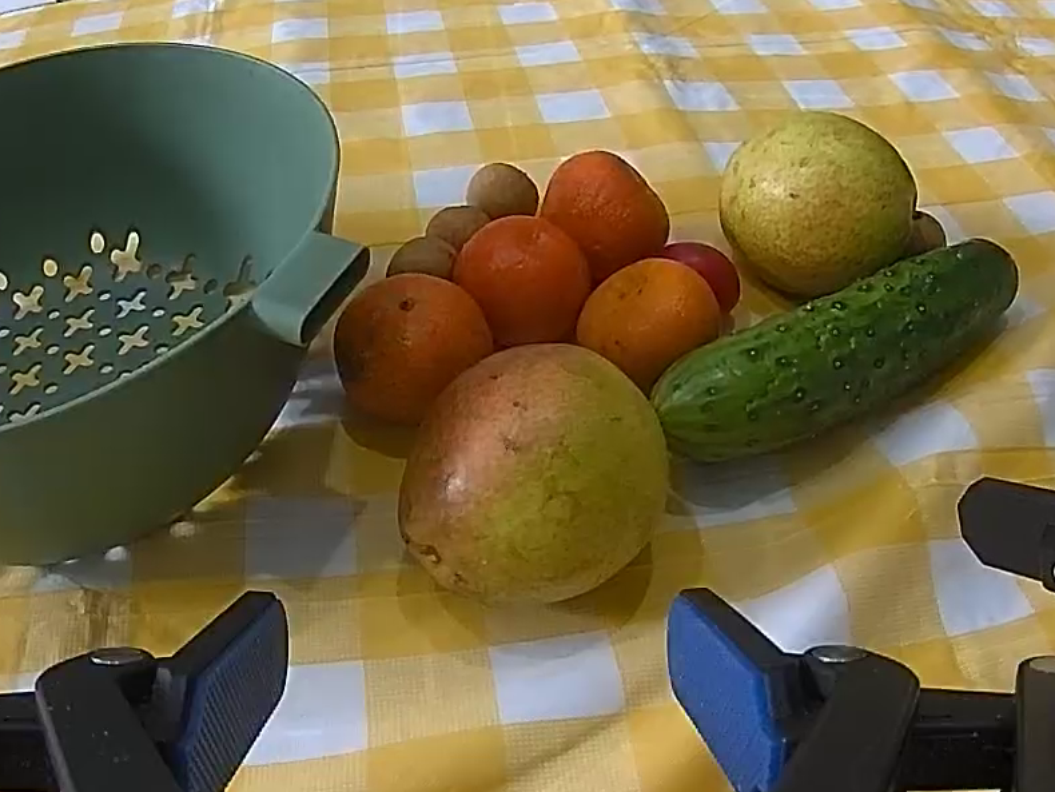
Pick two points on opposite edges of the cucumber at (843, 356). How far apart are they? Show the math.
Physical span: about 3.7 cm
Edge pixels: (818, 299), (868, 413)
Apparent span = sqrt((868 - 818)^2 + (413 - 299)^2) = 124 px
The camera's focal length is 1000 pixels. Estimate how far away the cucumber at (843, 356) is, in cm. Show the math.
Depth = focal length * physical span / apparent span = 1000 * 3.7 / 124 = 29.8 cm
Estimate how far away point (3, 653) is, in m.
0.247
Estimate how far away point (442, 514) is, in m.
0.234
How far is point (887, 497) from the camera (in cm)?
27.0
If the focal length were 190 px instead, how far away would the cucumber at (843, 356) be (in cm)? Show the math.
Depth = focal length * physical span / apparent span = 190 * 3.7 / 124 = 5.7 cm
